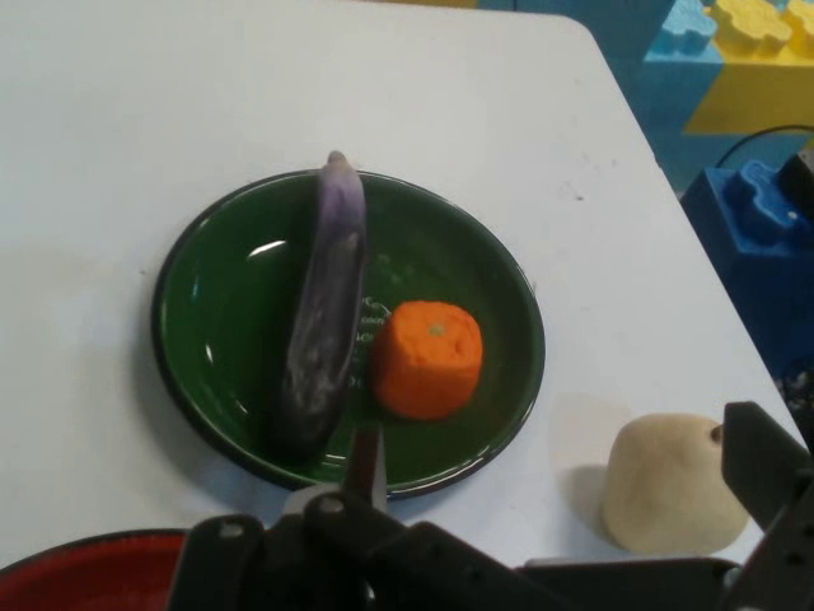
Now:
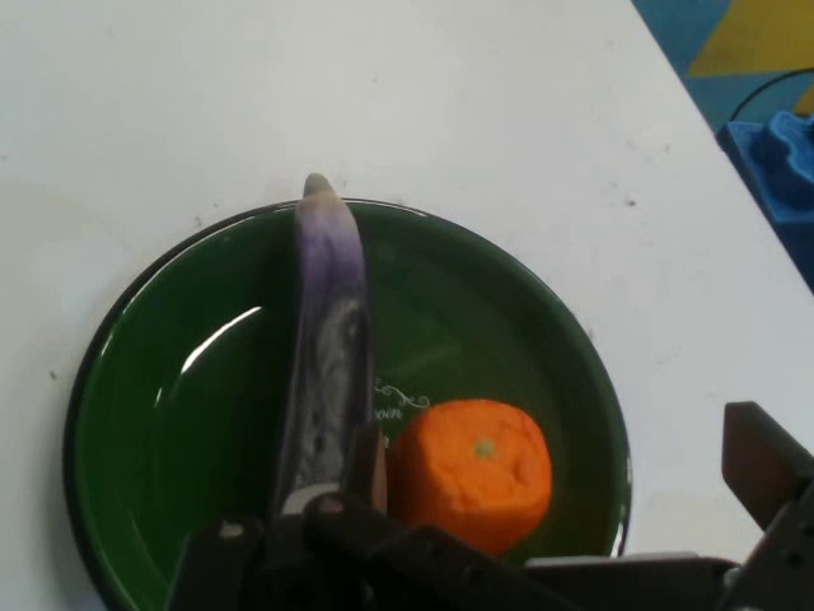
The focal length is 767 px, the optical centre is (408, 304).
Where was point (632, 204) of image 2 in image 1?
[580, 199]
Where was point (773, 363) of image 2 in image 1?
[676, 319]
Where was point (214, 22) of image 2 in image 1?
[270, 47]
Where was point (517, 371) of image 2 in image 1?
[473, 301]
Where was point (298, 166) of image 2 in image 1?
[324, 152]
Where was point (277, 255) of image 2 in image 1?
[304, 206]
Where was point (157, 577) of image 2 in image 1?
[208, 393]
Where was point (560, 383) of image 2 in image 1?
[502, 309]
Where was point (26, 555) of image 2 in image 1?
[120, 379]
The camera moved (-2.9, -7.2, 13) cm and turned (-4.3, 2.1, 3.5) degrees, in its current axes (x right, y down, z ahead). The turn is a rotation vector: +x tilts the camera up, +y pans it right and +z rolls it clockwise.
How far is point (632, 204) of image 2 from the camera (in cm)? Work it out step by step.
In image 1: (580, 199)
Lens distortion: small
With the camera's turn undone = (580, 199) rotated by (4.3, -2.1, -3.5) degrees = (544, 131)
Disparity in x = 544 − 632 = -88 px
Pixels from centre = 544 − 408 = 136 px
Depth = (focal length × move right − pixels from centre × move ahead) ÷ disparity = (767 × (-2.9) − 136 × 13) ÷ (-88) = (-2224.3 − 1768) ÷ (-88) = -3992.3 ÷ (-88) = 45.4 cm
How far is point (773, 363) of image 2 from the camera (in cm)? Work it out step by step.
In image 1: (676, 319)
Lens distortion: small
With the camera's turn undone = (676, 319) rotated by (4.3, -2.1, -3.5) degrees = (644, 246)
Disparity in x = 644 − 773 = -129 px
Pixels from centre = 644 − 408 = 236 px
Depth = (focal length × move right − pixels from centre × move ahead) ÷ disparity = (767 × (-2.9) − 236 × 13) ÷ (-129) = (-2224.3 − 3068) ÷ (-129) = -5292.3 ÷ (-129) = 41.0 cm
